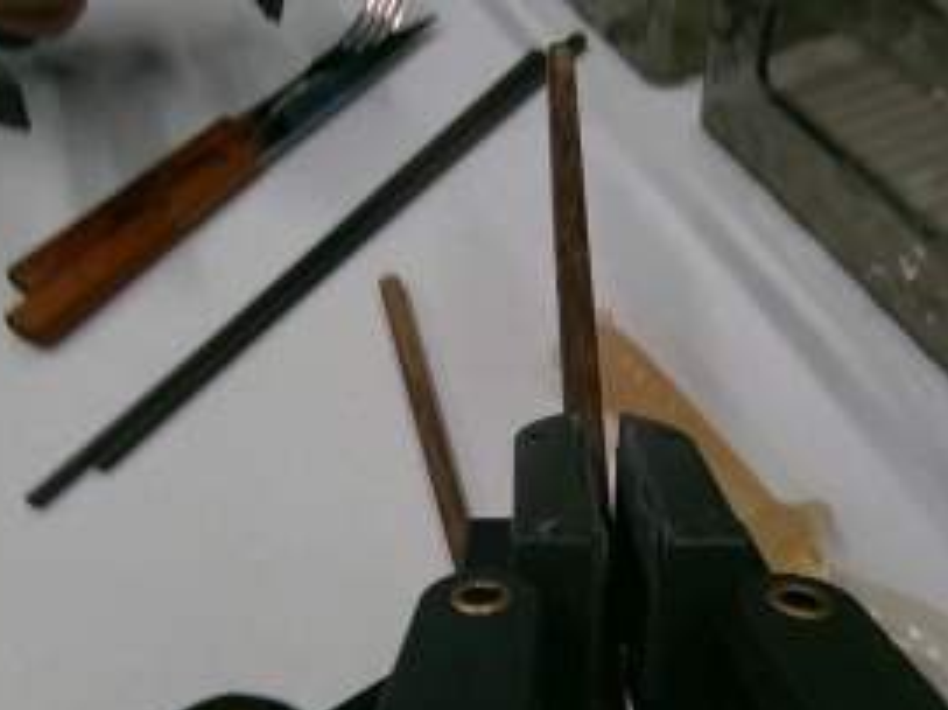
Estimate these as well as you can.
Could you tell me how long the amber handle @ 85,264 is in the real world? A rough figure will do. Use a full sentence. -> The length of the amber handle @ 85,264 is about 11 cm.
For the log: distance between the amber handle @ 85,264 and the chopstick @ 512,89? A rough figure will do. Use a full sentence. -> The amber handle @ 85,264 and the chopstick @ 512,89 sit about 16 cm from each other.
For this photo, is the amber handle @ 85,264 or the chopstick @ 512,89 closer to the camera? Use a full sentence. -> Of the amber handle @ 85,264 and the chopstick @ 512,89, the shallower in depth is the amber handle.
